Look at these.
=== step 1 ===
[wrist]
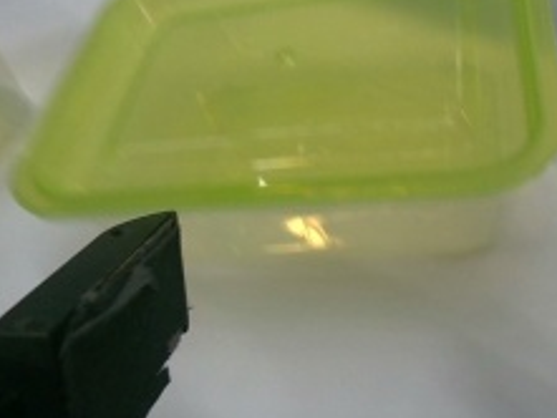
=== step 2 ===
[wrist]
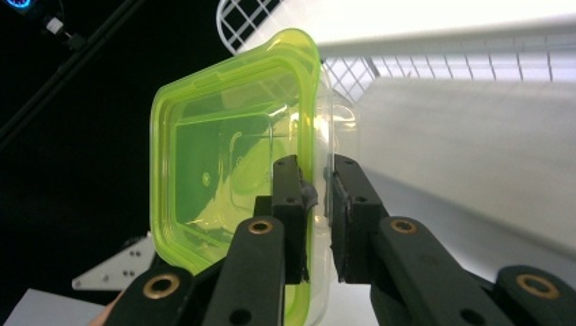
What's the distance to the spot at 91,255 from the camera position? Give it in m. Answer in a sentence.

Relative to the camera, the spot at 91,255 sits at a depth of 1.158 meters.

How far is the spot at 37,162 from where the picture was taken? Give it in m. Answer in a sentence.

The distance between the camera and the spot at 37,162 comes out to 0.987 meters.

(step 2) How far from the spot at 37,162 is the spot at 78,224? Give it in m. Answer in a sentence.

The spot at 78,224 and the spot at 37,162 sit about 0.270 meters from each other.

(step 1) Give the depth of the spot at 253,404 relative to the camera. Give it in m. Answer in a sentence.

The distance from the camera to the spot at 253,404 is 0.162 meters.

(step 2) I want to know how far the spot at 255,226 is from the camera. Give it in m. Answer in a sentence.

The z-distance from the camera to the spot at 255,226 is 0.076 meters.

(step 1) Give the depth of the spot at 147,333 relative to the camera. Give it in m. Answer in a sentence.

Seen from the camera, the spot at 147,333 lies at a depth of 0.083 meters.

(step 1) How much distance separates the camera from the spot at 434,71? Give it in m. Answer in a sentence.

The spot at 434,71 lies at roughly 0.209 meters from the camera.

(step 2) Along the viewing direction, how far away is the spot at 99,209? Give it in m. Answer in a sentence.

Looking through the camera, the spot at 99,209 is about 1.132 meters away.

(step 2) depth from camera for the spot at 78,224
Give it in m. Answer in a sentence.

Relative to the camera, the spot at 78,224 sits at a depth of 1.107 meters.

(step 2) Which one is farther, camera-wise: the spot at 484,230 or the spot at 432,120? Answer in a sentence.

Of the two, the spot at 484,230 and the spot at 432,120, the farther is the spot at 432,120.

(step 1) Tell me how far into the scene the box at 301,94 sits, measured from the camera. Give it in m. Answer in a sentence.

The distance from the camera to the box at 301,94 is 0.224 meters.

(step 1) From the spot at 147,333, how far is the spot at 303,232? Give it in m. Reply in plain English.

Straight-line distance, the spot at 147,333 to the spot at 303,232: 0.110 meters.

